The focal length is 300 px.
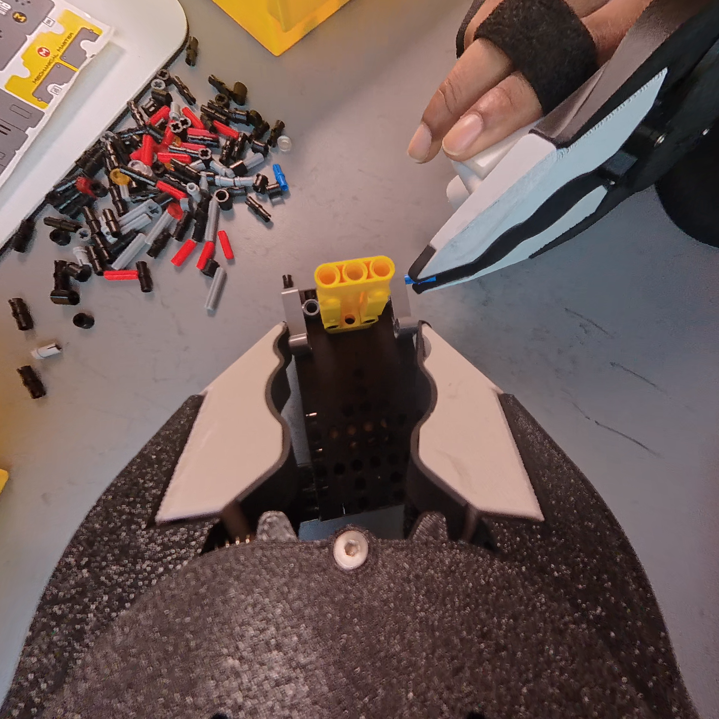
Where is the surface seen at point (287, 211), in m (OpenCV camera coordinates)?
(-0.042, -0.086, 0.175)

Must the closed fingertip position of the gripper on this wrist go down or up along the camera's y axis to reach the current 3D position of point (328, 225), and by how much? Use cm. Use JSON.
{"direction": "up", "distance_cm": 6.4}

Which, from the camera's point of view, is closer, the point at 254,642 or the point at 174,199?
the point at 254,642

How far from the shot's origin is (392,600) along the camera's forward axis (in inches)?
1.82

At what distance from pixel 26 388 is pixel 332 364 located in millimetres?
152

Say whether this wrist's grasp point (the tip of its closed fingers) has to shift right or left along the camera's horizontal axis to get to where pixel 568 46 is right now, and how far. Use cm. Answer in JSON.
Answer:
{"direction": "right", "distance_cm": 7.1}

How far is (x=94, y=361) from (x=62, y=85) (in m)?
0.15

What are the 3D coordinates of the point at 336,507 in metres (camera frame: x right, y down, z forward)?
(-0.010, 0.063, 0.128)

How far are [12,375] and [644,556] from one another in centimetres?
34.0

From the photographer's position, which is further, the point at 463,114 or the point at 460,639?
the point at 463,114

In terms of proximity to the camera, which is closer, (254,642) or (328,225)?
(254,642)

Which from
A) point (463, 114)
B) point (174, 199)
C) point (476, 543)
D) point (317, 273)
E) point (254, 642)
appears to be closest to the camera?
point (254, 642)

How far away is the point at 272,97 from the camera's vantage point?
185 millimetres

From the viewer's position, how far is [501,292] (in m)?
0.18

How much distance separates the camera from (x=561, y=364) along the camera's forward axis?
17.6 centimetres

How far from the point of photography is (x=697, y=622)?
0.16 m

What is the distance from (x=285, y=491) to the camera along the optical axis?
0.235 feet

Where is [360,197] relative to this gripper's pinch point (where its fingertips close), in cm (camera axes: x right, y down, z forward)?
(0.1, -8.3, 2.8)

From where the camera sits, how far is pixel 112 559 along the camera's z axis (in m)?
0.05

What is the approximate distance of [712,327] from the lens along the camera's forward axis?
189 millimetres

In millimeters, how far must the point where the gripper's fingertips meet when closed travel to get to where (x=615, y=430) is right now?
158

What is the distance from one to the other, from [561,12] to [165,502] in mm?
187

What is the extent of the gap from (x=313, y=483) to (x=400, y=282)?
0.10 meters

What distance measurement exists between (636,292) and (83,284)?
318 millimetres

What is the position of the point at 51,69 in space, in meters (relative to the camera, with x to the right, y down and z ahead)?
(-0.167, -0.157, 0.164)

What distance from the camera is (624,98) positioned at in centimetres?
9.9

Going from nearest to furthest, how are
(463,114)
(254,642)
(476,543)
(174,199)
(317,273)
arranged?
(254,642) → (476,543) → (317,273) → (463,114) → (174,199)
